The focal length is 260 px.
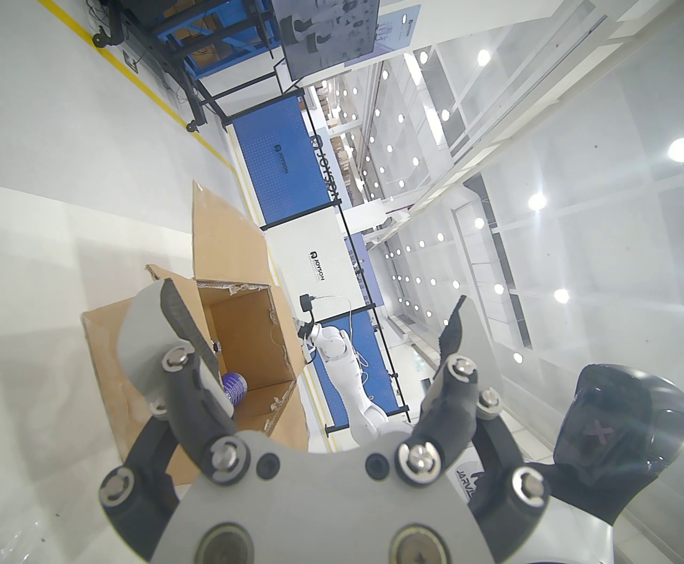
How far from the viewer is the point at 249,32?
2123 mm

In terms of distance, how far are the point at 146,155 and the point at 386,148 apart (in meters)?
6.149

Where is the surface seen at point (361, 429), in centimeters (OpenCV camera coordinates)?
(10.9, 45.3, 80.1)

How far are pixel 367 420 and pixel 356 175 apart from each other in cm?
677.2

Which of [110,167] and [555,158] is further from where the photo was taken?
[555,158]

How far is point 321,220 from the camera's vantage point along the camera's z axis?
10.443ft

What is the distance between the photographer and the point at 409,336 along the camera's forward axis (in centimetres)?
656.1

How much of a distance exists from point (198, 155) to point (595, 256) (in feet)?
16.916

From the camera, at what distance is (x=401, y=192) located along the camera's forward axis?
6569 mm

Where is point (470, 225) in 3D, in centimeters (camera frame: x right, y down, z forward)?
(304.9, -130.6, 535.9)

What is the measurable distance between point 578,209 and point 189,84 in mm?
5044

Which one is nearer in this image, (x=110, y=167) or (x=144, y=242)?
(x=144, y=242)

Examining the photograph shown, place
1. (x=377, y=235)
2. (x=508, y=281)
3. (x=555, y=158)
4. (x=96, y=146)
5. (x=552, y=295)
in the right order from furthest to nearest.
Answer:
(x=377, y=235)
(x=508, y=281)
(x=552, y=295)
(x=555, y=158)
(x=96, y=146)

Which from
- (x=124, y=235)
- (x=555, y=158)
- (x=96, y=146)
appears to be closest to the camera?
(x=124, y=235)

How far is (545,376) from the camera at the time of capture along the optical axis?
446.8 cm

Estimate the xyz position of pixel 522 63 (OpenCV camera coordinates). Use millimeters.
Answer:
(2660, -3032, 3168)

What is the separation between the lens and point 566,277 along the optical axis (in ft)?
12.554

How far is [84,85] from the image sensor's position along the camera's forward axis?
1.136 meters

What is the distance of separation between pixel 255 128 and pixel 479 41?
3.556 m

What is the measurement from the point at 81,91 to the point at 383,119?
6.217 metres

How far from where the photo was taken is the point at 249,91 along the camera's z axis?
2.901 metres

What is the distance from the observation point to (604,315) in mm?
3401

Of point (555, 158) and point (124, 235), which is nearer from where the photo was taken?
point (124, 235)
